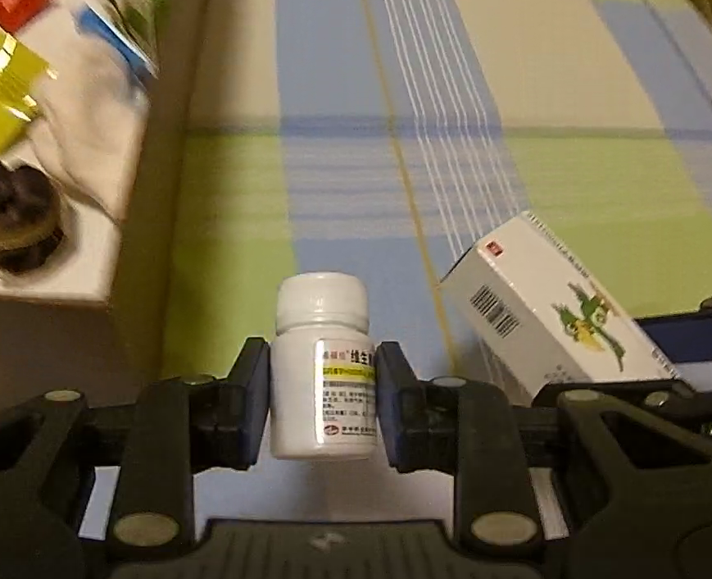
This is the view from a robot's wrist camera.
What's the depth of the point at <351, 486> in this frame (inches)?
10.0 inches
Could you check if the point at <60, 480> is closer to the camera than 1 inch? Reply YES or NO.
NO
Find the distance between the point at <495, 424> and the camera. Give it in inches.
3.5 inches
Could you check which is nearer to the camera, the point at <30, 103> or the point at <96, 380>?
the point at <96, 380>
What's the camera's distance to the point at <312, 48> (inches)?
15.3 inches
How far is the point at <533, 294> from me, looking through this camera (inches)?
7.0 inches
